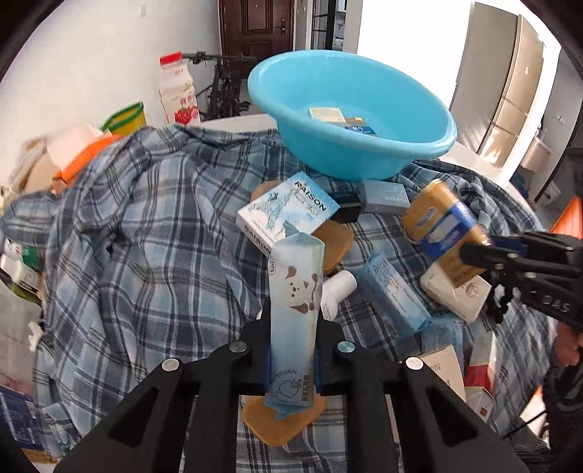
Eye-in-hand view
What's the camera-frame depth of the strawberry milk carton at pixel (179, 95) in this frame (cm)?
Approx. 28 cm.
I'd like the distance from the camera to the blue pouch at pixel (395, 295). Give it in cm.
Approx. 17 cm.
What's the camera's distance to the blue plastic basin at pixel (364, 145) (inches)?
Approx. 7 in.
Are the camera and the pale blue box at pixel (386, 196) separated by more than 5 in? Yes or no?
Yes.
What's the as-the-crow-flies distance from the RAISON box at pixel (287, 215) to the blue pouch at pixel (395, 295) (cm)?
Approx. 12 cm.
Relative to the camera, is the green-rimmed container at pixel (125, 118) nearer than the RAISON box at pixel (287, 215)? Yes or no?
No.
